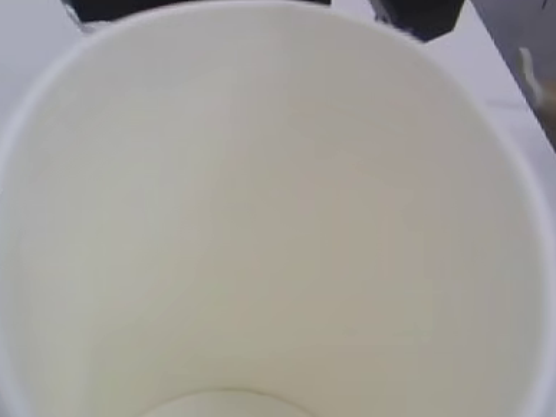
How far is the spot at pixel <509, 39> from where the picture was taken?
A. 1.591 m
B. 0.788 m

A. 1.591 m

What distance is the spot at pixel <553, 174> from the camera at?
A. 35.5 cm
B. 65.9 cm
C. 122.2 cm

A. 35.5 cm

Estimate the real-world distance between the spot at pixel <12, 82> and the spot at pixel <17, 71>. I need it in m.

0.013 m.

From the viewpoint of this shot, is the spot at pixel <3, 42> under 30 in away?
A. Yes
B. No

A. Yes

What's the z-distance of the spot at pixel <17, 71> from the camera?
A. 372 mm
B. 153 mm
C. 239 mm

A. 372 mm

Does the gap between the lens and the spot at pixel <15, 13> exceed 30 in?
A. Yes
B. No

B. No

